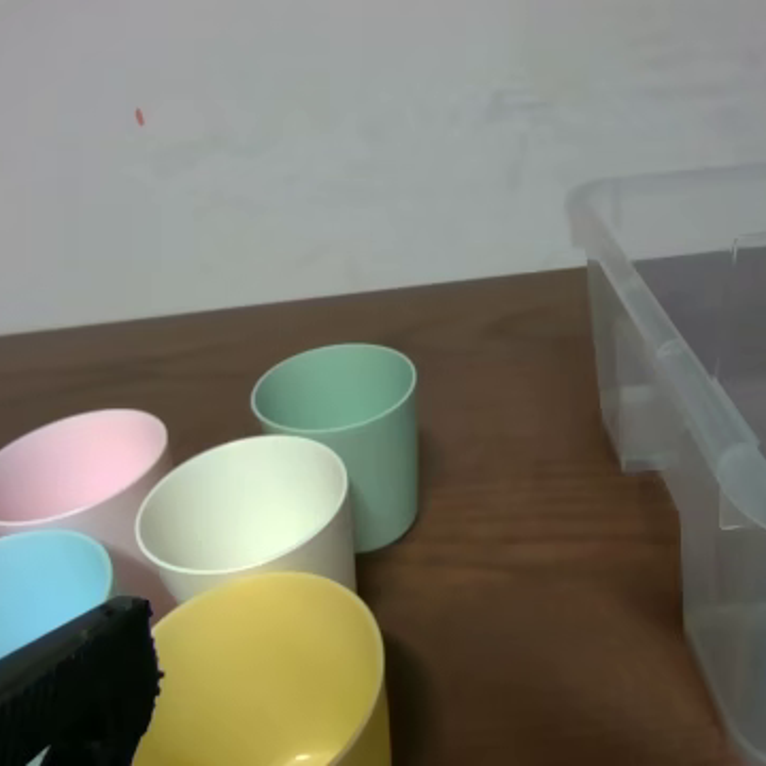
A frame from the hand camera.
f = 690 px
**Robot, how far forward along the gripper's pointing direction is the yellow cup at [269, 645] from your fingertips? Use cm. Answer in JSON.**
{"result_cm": 9.5}

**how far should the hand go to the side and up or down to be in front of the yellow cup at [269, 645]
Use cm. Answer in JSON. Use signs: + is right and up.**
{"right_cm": -6.6, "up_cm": -10.4}

